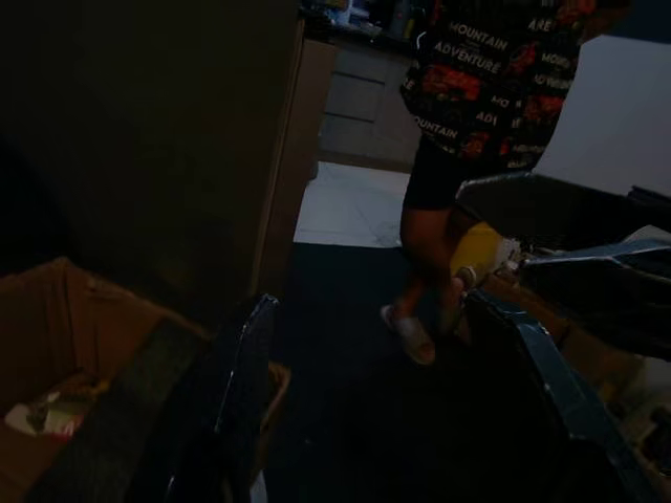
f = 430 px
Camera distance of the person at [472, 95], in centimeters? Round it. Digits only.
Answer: 96
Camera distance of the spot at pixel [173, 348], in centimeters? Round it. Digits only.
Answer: 46
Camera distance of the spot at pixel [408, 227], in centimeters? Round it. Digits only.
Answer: 107
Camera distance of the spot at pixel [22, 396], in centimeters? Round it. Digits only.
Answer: 52
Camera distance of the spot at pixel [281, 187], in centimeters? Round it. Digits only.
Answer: 67
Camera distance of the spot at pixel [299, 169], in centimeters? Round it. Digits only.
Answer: 66
